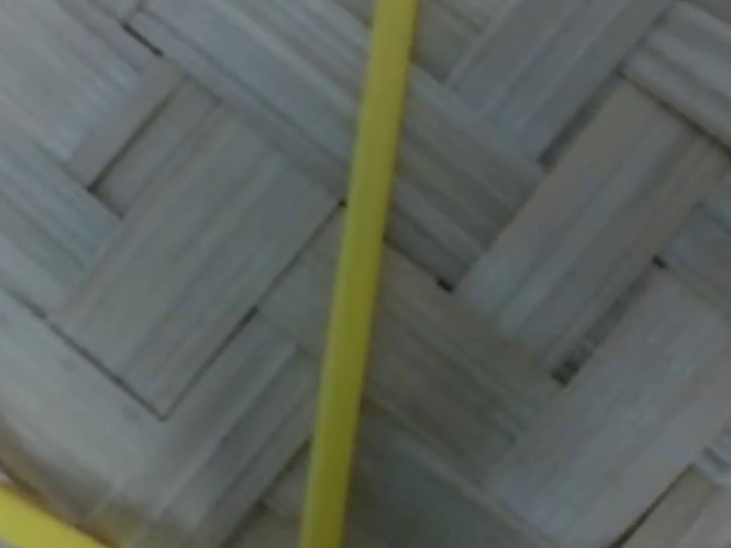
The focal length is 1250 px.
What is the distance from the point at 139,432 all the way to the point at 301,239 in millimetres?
25

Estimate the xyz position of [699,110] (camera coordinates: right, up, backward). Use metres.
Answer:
(0.032, 0.016, -0.125)

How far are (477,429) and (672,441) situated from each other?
1.8 centimetres

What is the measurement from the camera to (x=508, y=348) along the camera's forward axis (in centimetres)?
12.3

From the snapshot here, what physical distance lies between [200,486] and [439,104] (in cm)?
4.4

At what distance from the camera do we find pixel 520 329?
12.4cm

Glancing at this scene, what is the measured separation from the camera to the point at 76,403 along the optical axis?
0.123 meters

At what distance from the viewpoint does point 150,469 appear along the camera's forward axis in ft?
0.400

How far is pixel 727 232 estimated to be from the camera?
0.409 feet

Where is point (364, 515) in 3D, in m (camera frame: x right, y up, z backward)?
(0.000, -0.024, -0.122)

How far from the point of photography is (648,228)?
0.409ft

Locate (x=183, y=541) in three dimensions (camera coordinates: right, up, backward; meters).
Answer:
(-0.018, -0.026, -0.121)

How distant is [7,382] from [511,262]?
2.03 inches

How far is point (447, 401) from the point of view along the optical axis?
0.123 m

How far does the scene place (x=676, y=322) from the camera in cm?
12.4

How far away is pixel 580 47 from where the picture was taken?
0.126 meters

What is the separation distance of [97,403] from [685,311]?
58 mm
